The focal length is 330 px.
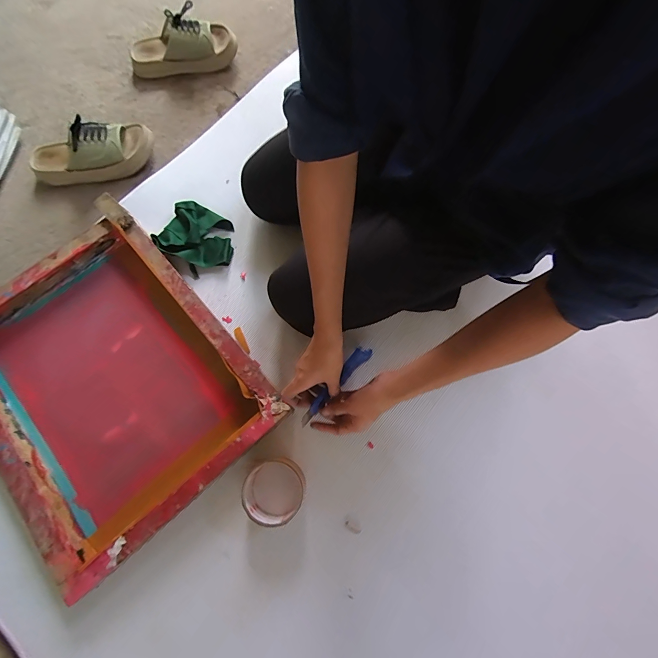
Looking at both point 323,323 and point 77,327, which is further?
point 77,327

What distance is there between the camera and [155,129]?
0.723m

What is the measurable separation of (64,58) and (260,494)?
3.599 feet

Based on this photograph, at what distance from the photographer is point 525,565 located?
0.878 meters

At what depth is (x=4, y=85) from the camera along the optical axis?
78.1 centimetres

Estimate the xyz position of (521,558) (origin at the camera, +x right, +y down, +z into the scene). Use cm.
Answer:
(51.9, 61.7, 89.0)

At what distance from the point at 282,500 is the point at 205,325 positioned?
28.8 cm

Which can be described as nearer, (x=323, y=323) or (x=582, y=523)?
(x=323, y=323)

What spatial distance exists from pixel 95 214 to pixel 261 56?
529mm

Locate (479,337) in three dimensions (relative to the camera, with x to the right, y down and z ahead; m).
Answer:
(0.170, 0.010, 0.374)

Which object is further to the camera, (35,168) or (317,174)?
(35,168)

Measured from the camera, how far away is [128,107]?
2.462ft

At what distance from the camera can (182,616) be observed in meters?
0.449

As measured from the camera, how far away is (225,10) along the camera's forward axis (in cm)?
83.1

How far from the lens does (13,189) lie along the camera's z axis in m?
0.702

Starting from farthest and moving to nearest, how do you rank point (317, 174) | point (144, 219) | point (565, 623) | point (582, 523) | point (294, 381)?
point (582, 523) → point (565, 623) → point (144, 219) → point (294, 381) → point (317, 174)

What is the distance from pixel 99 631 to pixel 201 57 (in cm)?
106.2

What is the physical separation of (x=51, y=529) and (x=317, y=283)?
48.6 centimetres

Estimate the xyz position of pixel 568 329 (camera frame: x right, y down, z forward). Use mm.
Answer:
(234, 0, 322)

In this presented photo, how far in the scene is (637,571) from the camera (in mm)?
774

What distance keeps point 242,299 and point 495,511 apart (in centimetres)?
97.4

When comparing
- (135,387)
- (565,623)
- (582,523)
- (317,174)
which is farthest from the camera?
(582,523)
